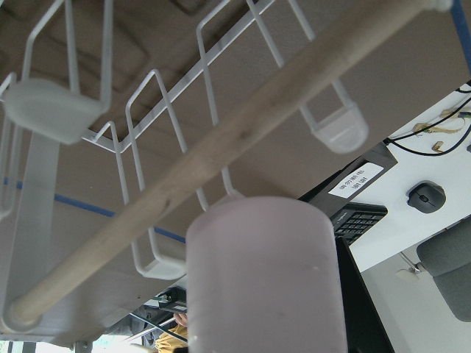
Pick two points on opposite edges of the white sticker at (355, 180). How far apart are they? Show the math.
Physical size: about 7.9 cm
Edges: (336, 195), (377, 164)
Size in the image = sqrt((377 - 336)^2 + (195 - 164)^2) = 51 px
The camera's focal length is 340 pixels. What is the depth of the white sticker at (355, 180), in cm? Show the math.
Depth = focal length * physical size / size in the image = 340 * 7.9 / 51 = 52.7 cm
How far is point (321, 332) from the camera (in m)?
0.11
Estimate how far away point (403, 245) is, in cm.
97.1
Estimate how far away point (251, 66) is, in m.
0.30
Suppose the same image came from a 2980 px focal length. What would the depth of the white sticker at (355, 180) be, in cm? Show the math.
Depth = focal length * physical size / size in the image = 2980 * 7.9 / 51 = 461.6 cm
